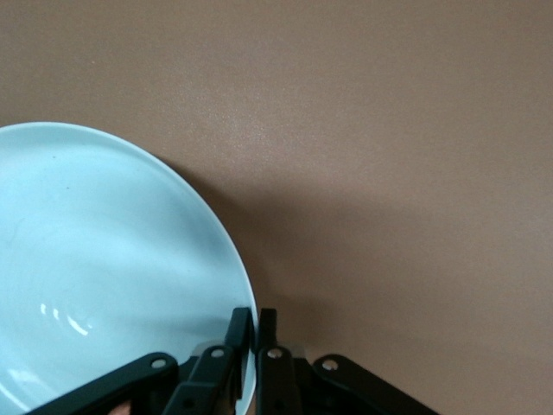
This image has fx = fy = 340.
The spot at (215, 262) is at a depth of 17.0 cm.
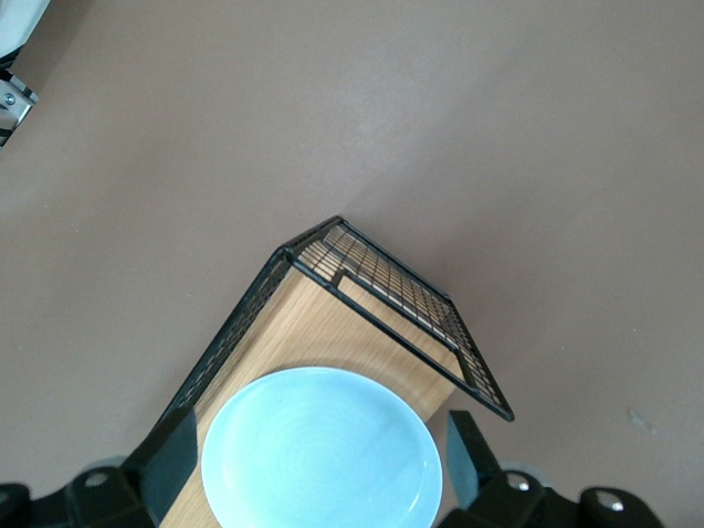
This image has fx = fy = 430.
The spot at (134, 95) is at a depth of 45.7 cm.
